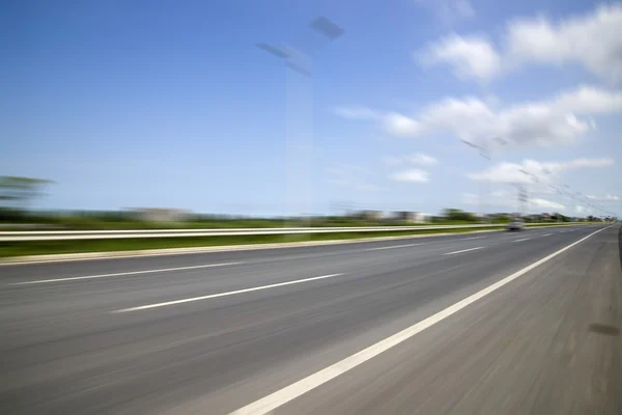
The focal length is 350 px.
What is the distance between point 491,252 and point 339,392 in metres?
14.1

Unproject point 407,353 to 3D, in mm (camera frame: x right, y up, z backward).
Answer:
(1016, -1527, -3627)

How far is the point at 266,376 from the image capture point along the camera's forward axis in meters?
3.01

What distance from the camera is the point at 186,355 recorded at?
344cm

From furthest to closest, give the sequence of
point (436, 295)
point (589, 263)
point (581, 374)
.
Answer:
point (589, 263) → point (436, 295) → point (581, 374)

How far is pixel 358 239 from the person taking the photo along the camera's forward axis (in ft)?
79.5

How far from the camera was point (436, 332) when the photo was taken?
433 centimetres

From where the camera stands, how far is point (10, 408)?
8.03 feet

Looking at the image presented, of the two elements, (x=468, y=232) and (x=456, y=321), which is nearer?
(x=456, y=321)

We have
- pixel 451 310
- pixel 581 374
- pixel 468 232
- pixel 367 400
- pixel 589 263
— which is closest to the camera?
pixel 367 400

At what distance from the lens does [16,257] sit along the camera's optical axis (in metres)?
10.3

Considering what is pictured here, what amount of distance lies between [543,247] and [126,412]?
20678mm

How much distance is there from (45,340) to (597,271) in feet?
42.5

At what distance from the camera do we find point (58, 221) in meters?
16.5

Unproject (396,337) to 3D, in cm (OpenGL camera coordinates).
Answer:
(101, -154, -409)

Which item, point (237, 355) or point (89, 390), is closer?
point (89, 390)

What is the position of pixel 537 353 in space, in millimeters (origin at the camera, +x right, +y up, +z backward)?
(2469, -1588, -3771)

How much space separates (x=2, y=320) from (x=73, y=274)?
3865mm

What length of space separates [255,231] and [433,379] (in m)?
17.2

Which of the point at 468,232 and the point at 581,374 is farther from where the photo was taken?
the point at 468,232

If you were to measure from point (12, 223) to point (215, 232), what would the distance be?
835 centimetres

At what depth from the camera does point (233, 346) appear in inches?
146

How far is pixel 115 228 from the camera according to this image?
18000mm
